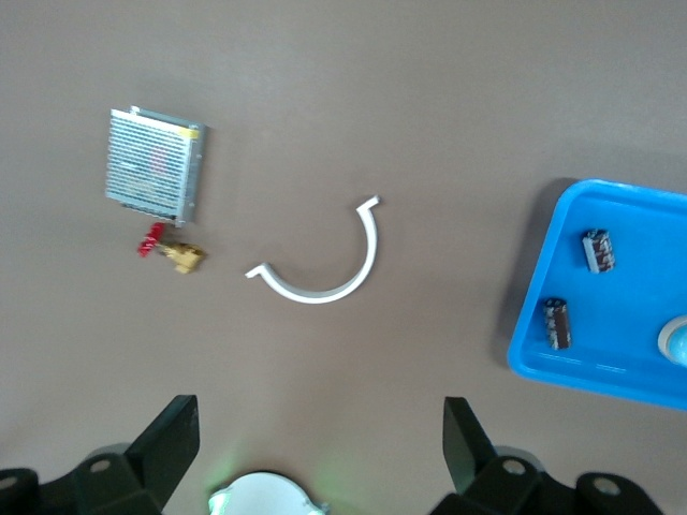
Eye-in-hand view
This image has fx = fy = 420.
Suppose two copies of the perforated metal box near x=156, y=149 slid sideways at the same speed in opposite directions. Which way, right or left, is the one that exits the photo first going? -> Left
Which way should the gripper drift, right or left, to bump into the perforated metal box near x=156, y=149? -> Left
Where would you grab the capacitor near x=554, y=306, its left or right side, to pull it in toward the middle of the image? -> Left
